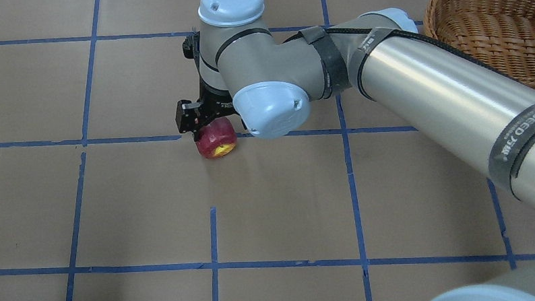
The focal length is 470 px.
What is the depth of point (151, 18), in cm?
100.4
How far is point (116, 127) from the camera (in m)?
0.91
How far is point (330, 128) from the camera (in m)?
0.88
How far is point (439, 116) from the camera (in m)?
0.40
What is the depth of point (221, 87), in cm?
65.3
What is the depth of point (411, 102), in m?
0.43
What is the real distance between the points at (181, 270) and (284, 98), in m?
0.40
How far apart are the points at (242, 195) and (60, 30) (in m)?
0.53
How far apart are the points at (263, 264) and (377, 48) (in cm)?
42.6
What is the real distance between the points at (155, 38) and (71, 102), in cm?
21.9
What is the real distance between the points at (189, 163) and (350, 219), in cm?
29.8
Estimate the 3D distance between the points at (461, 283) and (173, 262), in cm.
46.4
